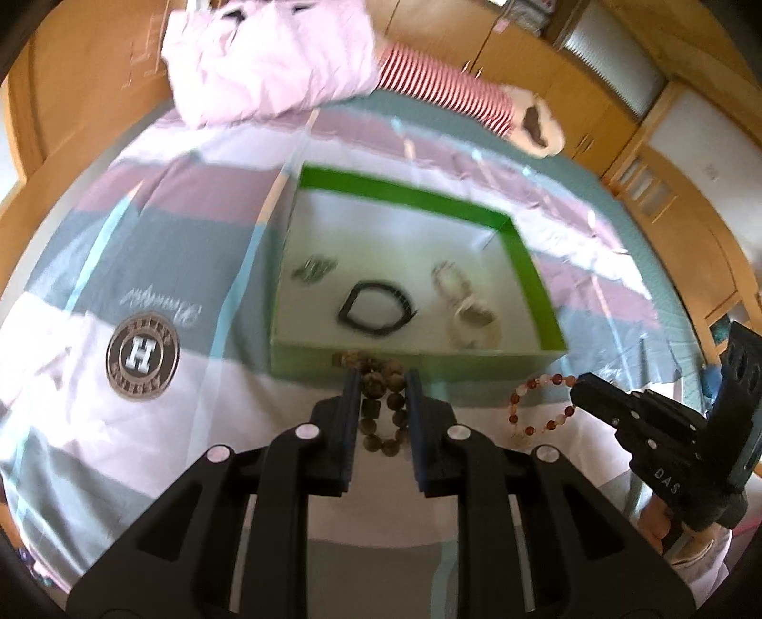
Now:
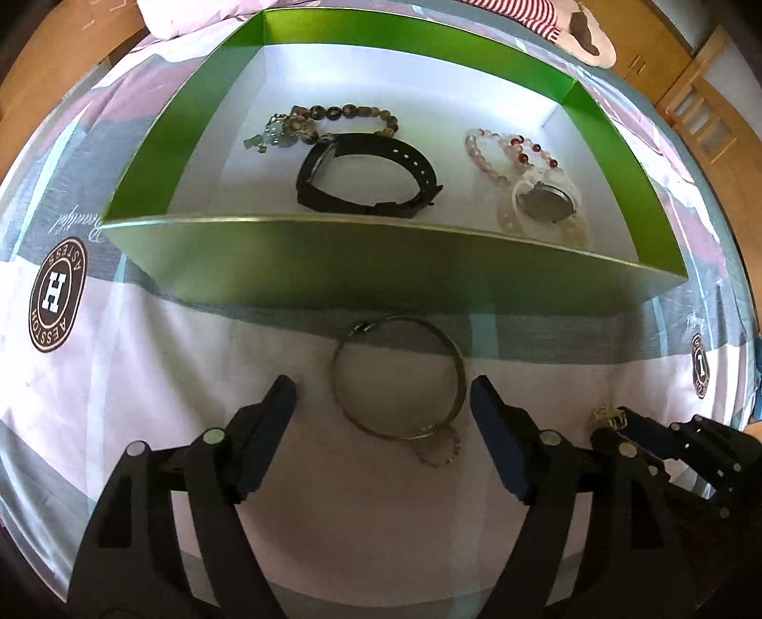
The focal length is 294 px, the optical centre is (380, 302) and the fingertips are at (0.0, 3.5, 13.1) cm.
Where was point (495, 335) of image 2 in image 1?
[445, 394]
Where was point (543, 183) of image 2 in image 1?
[473, 307]
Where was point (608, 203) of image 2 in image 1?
[520, 306]
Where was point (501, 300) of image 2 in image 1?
[447, 376]
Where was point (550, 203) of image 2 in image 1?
[479, 316]
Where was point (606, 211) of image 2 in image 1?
[519, 311]
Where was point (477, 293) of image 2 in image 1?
[435, 373]
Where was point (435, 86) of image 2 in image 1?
[411, 226]
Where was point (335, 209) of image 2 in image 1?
[360, 330]
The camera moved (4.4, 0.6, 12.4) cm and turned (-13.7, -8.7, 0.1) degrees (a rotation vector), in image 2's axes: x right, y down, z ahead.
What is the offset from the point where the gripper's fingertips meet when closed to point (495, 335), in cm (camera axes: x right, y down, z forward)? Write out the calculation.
In image 1: (445, 394)
Lens distortion: too large to triangulate
Depth ≈ 14.5 cm
Right of the camera ≈ 6.0 cm
Down from the camera ≈ 1.7 cm
From the fingertips = (right, down, depth) − fingertips = (6.0, 1.7, 14.5) − (0.0, 3.5, 13.1) = (6.0, -1.8, 1.4) cm
Between the fingers? no
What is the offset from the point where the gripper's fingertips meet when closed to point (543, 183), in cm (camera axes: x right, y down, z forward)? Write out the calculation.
In image 1: (473, 307)
Lens distortion: too large to triangulate
Depth ≈ 14.5 cm
Right of the camera ≈ 9.7 cm
Down from the camera ≈ -7.1 cm
From the fingertips = (right, down, depth) − fingertips = (9.7, -7.1, 14.5) − (0.0, 3.5, 13.1) = (9.7, -10.6, 1.4) cm
Between the fingers? no
